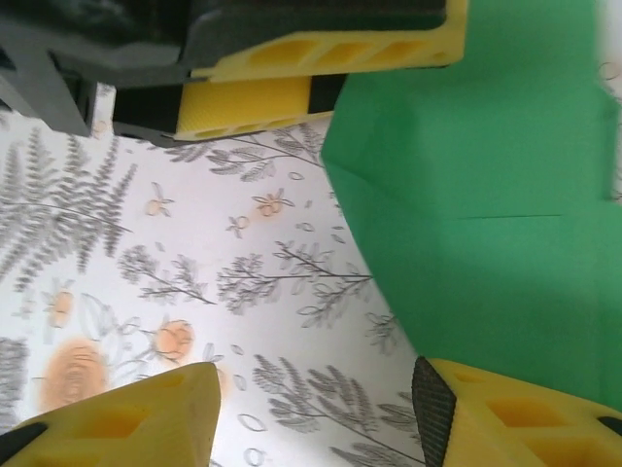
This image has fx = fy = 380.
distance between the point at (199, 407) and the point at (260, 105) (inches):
3.2
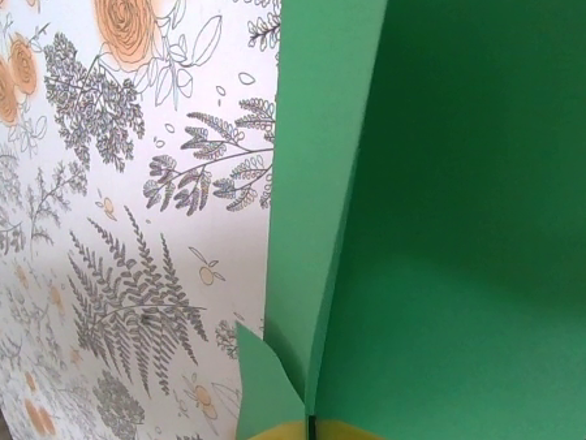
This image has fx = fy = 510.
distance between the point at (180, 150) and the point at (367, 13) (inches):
4.9
